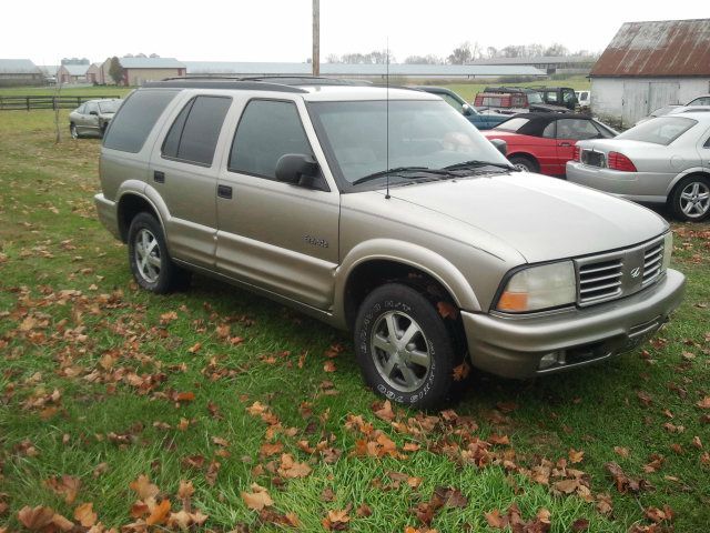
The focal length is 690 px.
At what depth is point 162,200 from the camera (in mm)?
5945

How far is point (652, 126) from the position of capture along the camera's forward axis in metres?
10.4

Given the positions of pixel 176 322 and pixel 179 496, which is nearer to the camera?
pixel 179 496

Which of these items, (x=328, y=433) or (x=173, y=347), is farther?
(x=173, y=347)

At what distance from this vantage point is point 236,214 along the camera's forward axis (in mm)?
5125

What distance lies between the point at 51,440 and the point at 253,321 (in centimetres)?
220

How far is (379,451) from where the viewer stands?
3740 mm

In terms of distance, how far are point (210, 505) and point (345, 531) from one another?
0.66 m

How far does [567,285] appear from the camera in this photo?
3.67m

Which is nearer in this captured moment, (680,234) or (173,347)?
(173,347)

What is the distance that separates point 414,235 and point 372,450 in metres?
1.21

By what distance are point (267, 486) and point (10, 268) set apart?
504cm

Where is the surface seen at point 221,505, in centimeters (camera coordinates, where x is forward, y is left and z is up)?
(328, 63, -113)

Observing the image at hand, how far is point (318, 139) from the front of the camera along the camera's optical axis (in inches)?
182

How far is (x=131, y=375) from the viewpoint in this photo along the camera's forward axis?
4.64m

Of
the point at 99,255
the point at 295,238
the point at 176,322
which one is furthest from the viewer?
the point at 99,255

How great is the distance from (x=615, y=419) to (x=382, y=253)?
1.73 m

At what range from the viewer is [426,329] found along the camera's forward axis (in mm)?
3930

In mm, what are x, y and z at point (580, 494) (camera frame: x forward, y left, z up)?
(3400, -1106, -1116)

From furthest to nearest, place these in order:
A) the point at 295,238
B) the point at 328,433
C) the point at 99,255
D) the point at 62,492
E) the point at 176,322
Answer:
the point at 99,255 > the point at 176,322 > the point at 295,238 > the point at 328,433 > the point at 62,492

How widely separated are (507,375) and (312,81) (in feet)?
9.50

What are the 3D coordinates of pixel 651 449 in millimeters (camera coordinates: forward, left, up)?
(3867, -1653, -1016)

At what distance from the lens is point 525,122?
1282cm
